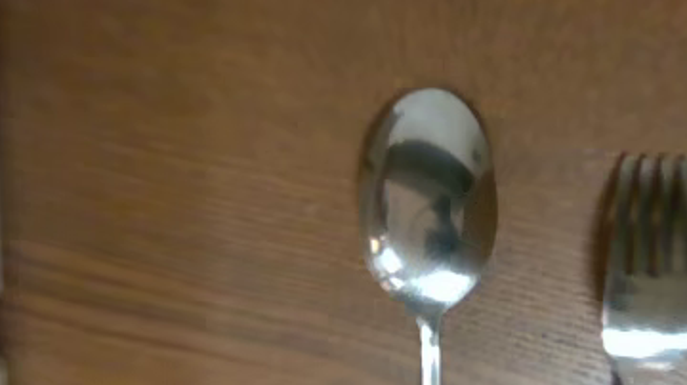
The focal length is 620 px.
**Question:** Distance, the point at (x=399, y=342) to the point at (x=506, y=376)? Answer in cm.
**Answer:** approximately 3.8 centimetres

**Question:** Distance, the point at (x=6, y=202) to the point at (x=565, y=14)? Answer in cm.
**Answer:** approximately 19.7 centimetres

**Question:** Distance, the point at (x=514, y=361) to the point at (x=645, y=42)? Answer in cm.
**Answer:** approximately 10.9 centimetres

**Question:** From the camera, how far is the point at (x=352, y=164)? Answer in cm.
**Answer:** approximately 20.0 centimetres

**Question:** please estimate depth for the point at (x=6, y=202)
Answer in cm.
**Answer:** approximately 23.4 centimetres

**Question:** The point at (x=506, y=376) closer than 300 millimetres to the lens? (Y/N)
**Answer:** Y

